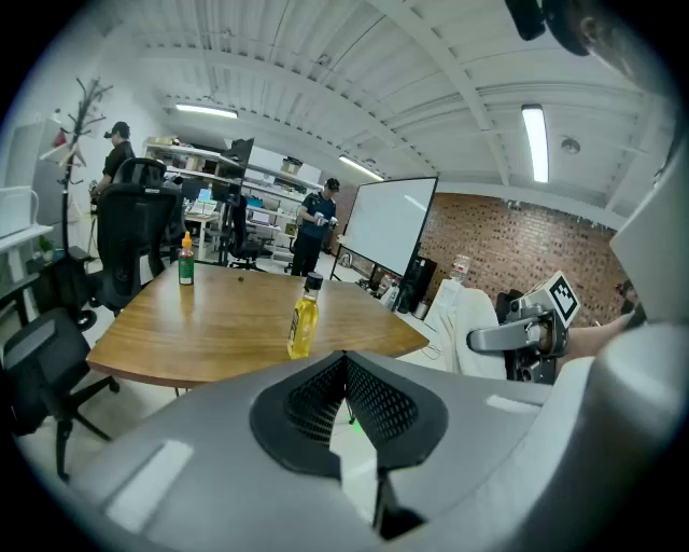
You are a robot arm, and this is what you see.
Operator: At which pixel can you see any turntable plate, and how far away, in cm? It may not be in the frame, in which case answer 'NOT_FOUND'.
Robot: NOT_FOUND
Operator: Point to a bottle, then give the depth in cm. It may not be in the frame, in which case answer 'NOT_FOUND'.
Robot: (304, 318), 32 cm
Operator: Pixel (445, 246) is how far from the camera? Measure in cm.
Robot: 278
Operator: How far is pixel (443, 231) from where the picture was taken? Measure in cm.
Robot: 283
